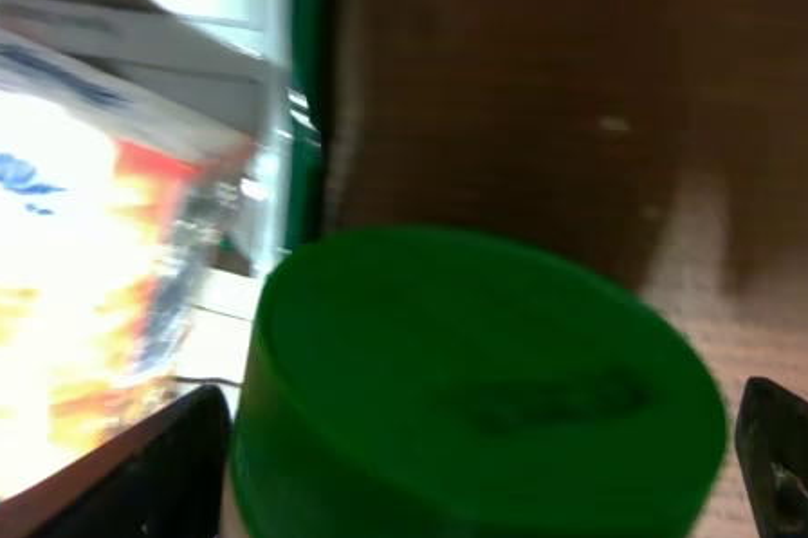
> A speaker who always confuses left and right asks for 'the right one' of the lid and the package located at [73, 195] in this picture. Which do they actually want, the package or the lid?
the package
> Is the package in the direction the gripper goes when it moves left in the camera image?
yes
